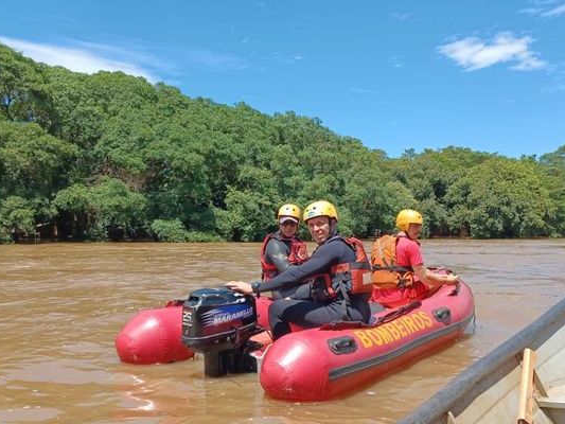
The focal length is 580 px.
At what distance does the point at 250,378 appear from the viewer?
4.79m

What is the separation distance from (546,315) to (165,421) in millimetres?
2523

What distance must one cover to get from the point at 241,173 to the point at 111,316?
22.1 metres

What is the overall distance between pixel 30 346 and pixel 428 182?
40.8 m

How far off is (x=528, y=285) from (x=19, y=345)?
9187 millimetres

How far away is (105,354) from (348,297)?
2532 millimetres

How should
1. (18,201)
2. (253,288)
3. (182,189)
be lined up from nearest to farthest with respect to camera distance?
(253,288) < (18,201) < (182,189)

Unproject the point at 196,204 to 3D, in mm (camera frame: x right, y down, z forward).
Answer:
(-4225, -392, 28608)

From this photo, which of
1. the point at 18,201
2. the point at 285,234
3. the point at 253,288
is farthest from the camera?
the point at 18,201

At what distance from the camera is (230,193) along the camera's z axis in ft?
95.9

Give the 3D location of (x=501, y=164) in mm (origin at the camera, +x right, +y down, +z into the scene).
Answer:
(16851, -3624, 44304)

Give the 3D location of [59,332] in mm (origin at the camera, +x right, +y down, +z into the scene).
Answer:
(-2520, 1362, 6602)

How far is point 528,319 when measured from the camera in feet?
25.2

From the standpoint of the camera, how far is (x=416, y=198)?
1731 inches

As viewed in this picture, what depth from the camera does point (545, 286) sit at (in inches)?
439

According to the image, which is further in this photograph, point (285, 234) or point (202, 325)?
point (285, 234)

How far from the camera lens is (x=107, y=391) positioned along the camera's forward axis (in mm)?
4460

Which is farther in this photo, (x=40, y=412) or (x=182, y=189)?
(x=182, y=189)

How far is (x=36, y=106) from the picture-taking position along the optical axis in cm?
2549

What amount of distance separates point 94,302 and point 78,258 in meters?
8.72

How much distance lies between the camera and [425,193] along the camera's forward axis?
44073mm

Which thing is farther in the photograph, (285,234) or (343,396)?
(285,234)

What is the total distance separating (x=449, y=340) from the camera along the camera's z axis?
6179mm
